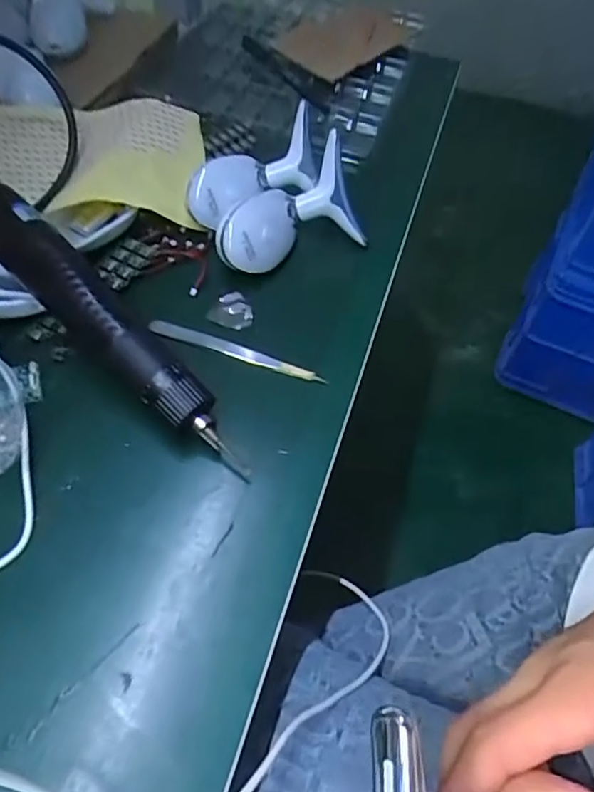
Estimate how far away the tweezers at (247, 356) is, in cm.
36.8
